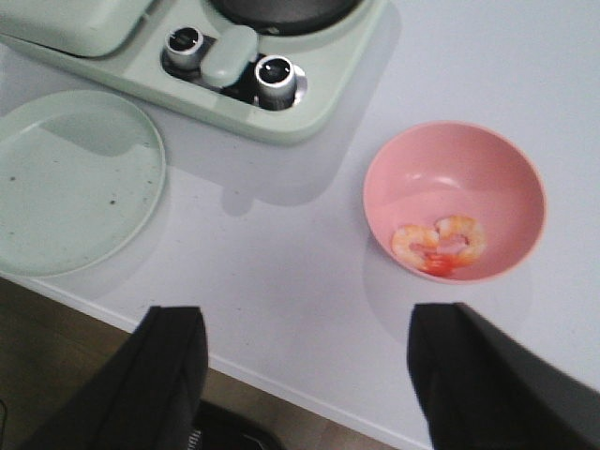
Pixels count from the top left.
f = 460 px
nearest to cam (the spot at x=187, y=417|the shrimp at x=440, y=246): spot at x=187, y=417
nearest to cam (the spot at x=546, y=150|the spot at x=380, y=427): spot at x=380, y=427
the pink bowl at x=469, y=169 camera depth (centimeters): 39.1
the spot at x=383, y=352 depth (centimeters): 36.4
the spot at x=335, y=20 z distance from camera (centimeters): 41.0
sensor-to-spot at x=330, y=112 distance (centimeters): 39.3
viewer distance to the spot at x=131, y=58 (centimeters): 40.5
